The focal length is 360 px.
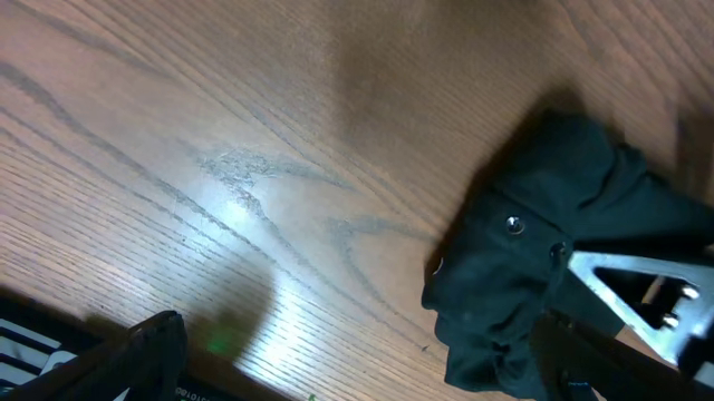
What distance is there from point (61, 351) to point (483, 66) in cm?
37.2

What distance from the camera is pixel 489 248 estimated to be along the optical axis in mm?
256

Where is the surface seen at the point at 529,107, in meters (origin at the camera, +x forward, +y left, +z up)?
(0.278, -0.131, 0.073)

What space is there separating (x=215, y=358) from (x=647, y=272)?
1.059 feet

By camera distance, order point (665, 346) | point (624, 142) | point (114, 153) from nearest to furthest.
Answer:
point (665, 346), point (114, 153), point (624, 142)

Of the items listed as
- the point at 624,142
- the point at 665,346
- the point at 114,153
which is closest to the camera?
the point at 665,346

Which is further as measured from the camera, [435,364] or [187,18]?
[435,364]

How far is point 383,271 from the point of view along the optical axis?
0.30m

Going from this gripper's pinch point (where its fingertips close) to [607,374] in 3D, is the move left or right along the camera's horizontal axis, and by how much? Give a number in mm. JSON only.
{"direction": "right", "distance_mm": 48}

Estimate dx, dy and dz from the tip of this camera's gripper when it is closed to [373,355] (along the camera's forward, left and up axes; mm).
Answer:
(219, -12, -101)

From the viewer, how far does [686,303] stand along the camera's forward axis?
0.22 metres

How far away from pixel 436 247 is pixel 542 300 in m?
0.09

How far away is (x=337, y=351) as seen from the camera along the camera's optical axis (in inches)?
12.21

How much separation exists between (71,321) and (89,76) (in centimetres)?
18.8

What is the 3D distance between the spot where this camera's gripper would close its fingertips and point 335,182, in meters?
0.19

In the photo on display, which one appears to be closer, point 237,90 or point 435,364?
point 237,90

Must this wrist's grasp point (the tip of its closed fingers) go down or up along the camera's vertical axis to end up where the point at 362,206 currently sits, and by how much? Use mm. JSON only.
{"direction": "up", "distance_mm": 30}

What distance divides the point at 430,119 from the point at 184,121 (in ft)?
0.58

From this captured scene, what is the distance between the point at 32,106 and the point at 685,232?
0.46 metres

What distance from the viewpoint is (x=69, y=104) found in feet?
0.81

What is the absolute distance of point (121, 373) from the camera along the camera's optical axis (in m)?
0.07

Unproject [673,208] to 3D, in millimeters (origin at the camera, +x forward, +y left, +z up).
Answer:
(246, -215, -5)

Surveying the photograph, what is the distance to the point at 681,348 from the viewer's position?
0.717 feet

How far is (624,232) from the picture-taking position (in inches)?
9.90

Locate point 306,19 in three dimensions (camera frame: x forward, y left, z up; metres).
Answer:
(0.249, 0.037, 0.126)

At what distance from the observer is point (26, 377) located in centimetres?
26.1
